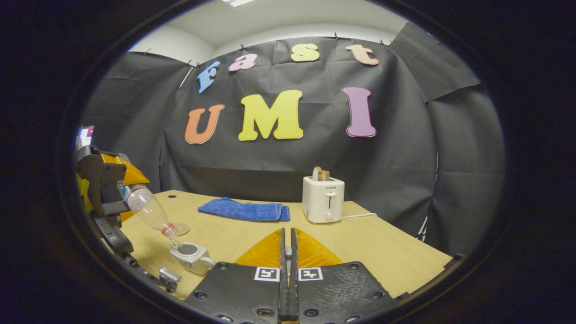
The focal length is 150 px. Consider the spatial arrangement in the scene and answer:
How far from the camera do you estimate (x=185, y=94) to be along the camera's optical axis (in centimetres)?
81.4

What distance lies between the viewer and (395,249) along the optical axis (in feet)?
0.800

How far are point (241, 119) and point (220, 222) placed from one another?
2.081 feet

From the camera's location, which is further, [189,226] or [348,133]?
[348,133]

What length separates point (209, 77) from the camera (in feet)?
2.590

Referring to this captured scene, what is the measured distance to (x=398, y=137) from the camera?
1.875 feet

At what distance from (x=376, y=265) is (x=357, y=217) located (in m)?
0.320

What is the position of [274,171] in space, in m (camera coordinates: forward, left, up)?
(0.743, 0.058, 0.026)

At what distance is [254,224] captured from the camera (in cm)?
46.7

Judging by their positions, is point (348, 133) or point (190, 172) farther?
point (190, 172)

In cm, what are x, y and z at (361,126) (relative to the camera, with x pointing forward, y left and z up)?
(61.9, -36.2, 26.9)

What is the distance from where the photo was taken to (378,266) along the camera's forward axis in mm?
200

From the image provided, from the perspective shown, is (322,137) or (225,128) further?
(225,128)

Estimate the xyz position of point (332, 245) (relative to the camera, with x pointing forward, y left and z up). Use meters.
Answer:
(0.325, -0.118, -0.201)

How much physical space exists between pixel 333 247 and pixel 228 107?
954 millimetres

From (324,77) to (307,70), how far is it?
118 millimetres

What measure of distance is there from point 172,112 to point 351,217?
1.397 metres

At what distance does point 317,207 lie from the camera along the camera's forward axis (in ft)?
1.547

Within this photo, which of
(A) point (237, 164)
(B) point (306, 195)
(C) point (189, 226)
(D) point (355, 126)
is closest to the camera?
(C) point (189, 226)

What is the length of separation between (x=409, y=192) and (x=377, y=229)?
0.409 m

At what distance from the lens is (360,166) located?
66.0 centimetres

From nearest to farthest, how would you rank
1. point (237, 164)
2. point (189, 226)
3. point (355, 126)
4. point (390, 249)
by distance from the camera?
point (390, 249)
point (189, 226)
point (355, 126)
point (237, 164)

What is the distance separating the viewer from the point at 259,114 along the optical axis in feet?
2.432
